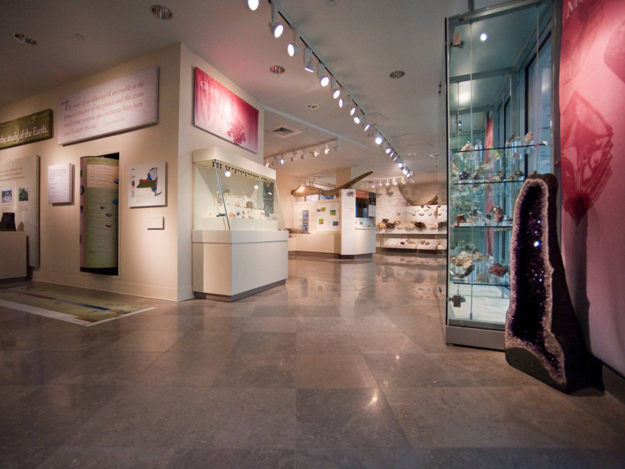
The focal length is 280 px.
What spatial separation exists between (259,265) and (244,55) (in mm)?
3198

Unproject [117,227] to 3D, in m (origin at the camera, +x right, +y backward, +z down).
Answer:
(-3.16, -4.52, -0.12)

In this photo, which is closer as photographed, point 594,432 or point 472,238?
point 594,432

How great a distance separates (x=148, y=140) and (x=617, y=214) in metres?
5.03

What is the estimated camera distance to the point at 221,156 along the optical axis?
4047 mm

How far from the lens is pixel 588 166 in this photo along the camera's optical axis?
184 centimetres

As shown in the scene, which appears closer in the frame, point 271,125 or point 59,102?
point 59,102

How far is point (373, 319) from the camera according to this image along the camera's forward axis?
10.2 feet

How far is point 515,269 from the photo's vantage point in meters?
2.01

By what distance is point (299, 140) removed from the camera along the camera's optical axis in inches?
313

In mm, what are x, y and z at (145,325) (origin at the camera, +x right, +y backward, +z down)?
(-1737, -2902, 944)

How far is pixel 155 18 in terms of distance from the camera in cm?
344

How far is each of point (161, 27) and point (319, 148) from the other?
5233mm

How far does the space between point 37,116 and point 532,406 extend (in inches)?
322

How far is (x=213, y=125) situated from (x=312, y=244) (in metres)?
7.48

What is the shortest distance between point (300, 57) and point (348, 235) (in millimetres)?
7030

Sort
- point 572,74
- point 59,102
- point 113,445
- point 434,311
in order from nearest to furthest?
point 113,445
point 572,74
point 434,311
point 59,102

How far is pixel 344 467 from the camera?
112 cm

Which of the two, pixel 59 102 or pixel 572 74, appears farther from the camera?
pixel 59 102

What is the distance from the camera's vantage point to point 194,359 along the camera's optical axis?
6.87 feet

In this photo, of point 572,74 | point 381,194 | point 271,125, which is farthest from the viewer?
point 381,194

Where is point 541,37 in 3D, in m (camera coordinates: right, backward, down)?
(2.25, -2.74, -1.93)

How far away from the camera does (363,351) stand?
226cm
